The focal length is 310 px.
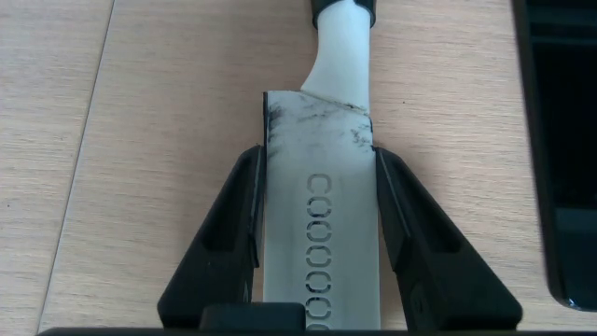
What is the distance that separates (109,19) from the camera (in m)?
0.167

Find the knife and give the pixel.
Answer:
(322, 252)

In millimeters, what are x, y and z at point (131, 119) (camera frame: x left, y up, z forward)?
(83, 24, 152)

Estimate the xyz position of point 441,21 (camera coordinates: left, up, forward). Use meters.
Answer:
(-0.082, 0.082, 0.170)

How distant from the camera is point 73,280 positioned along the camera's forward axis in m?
0.132

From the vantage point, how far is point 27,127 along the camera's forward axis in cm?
15.0

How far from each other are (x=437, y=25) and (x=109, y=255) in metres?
0.204

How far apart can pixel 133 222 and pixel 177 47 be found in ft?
0.307

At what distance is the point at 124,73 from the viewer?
158 millimetres

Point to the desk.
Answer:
(141, 111)

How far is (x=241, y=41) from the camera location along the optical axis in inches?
6.47

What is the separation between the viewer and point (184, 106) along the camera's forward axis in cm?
15.4

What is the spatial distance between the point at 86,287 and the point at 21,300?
0.027 meters

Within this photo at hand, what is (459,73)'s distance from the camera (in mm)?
162

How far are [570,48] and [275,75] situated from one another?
151 millimetres

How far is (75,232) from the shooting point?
0.137m
